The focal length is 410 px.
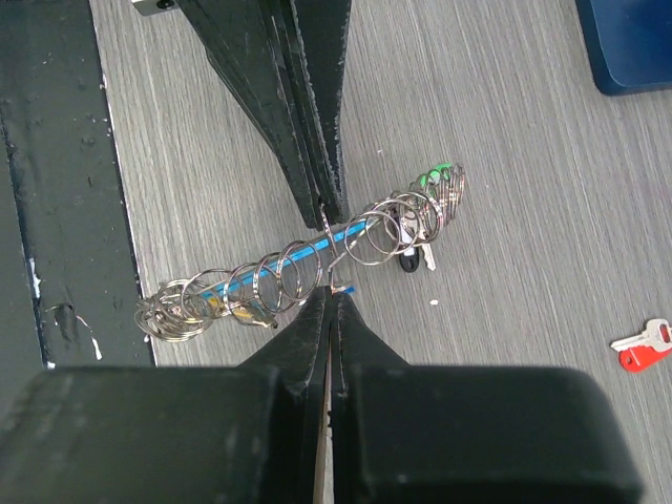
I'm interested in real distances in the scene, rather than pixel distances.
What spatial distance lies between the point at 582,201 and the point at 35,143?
15.09 inches

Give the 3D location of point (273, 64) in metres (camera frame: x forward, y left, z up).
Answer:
(0.103, 0.016, 0.047)

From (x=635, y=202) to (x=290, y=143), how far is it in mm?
323

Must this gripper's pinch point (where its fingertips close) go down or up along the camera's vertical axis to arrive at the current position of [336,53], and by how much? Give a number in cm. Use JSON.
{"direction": "up", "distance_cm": 6.9}

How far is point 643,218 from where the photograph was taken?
322 mm

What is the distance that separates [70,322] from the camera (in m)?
0.249

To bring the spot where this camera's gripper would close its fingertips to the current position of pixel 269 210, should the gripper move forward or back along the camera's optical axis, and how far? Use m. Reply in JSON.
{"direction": "forward", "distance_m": 0.126}

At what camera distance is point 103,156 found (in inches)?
10.23

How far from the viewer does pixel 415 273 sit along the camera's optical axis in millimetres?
288

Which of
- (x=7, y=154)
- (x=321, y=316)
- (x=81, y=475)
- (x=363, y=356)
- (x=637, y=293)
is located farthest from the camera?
(x=637, y=293)

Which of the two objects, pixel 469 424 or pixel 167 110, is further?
pixel 167 110

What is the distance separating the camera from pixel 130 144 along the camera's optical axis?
264 millimetres

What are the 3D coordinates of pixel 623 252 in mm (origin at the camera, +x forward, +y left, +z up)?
(317, -222, -1)

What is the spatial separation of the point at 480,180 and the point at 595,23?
0.511 ft

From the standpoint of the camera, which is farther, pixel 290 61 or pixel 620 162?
pixel 620 162

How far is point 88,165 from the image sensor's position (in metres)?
0.258

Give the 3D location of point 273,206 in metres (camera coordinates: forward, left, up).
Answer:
(0.276, 0.043, 0.030)

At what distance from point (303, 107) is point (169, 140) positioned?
0.188m

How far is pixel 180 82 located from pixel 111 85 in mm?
43

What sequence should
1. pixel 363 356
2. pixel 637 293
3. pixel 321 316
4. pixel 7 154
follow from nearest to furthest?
pixel 363 356
pixel 321 316
pixel 7 154
pixel 637 293

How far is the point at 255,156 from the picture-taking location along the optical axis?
0.276 m

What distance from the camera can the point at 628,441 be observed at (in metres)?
0.304

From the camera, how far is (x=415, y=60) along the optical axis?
0.987 feet

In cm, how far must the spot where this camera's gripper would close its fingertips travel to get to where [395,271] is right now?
14.3

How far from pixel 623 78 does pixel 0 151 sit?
1.473 ft

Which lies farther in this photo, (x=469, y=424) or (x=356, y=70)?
(x=356, y=70)

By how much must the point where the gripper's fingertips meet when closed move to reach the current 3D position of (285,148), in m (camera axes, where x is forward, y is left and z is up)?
(-0.029, 0.013, 0.048)
